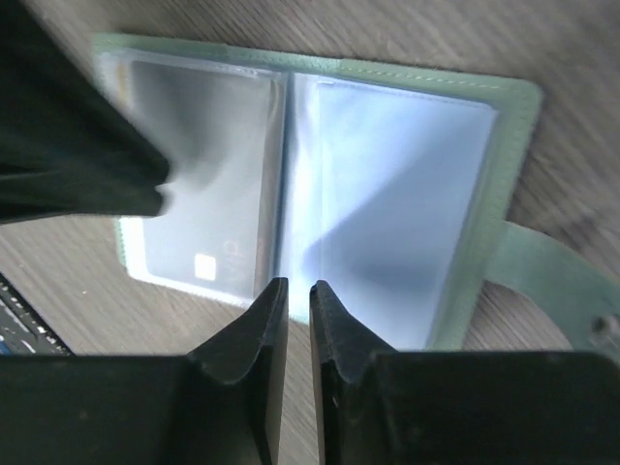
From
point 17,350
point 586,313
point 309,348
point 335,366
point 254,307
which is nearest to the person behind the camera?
point 335,366

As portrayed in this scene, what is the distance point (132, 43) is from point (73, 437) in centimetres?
16.8

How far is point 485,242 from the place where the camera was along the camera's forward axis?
13.6 cm

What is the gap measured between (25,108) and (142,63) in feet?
0.192

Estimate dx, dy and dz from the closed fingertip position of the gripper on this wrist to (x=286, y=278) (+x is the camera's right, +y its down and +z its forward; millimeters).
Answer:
(-4, -2, 10)

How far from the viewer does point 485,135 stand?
12.3cm

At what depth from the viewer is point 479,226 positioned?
0.439ft

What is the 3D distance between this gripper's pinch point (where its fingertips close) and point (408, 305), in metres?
0.041

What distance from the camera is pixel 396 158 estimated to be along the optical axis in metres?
0.133

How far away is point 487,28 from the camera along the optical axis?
0.380 feet

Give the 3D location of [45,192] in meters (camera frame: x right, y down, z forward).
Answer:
(-0.072, -0.011, 0.112)

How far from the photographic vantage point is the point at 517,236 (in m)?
0.133

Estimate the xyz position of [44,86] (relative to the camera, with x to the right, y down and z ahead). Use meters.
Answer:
(-0.059, -0.033, 0.092)

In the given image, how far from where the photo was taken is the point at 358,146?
13.5 cm

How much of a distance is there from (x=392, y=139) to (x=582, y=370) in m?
0.105

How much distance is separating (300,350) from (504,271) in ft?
0.312

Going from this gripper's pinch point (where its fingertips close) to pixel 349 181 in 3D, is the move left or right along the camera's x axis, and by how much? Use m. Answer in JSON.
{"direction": "right", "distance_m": 0.018}

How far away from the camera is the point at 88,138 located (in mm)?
101

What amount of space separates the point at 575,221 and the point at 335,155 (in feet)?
0.249

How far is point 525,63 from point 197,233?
12.1 centimetres

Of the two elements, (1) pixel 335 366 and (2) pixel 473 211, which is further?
(2) pixel 473 211

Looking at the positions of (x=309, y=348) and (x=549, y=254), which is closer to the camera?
(x=549, y=254)

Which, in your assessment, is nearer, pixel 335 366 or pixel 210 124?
pixel 335 366

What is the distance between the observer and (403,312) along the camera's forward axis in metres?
0.153

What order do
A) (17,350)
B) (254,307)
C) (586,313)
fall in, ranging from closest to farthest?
1. (254,307)
2. (586,313)
3. (17,350)

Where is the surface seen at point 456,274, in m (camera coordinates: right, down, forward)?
(0.049, 0.014, 0.142)

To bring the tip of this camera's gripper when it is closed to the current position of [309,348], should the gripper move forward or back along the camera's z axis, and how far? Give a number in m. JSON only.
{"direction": "forward", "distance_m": 0.039}
